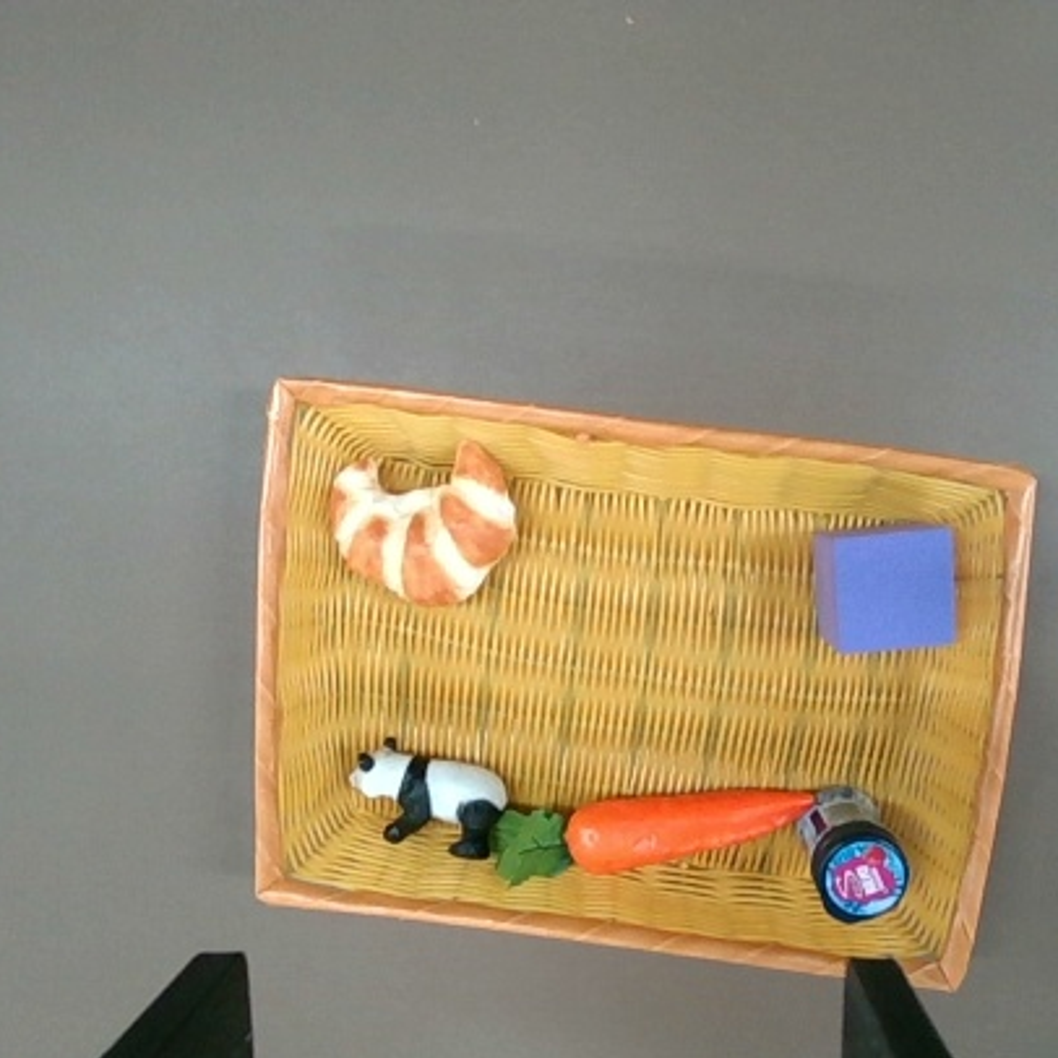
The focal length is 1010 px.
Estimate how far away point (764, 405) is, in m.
0.569
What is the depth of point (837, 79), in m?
0.543
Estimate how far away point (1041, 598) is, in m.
0.579
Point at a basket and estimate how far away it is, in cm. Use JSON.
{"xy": [639, 652], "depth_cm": 58.9}
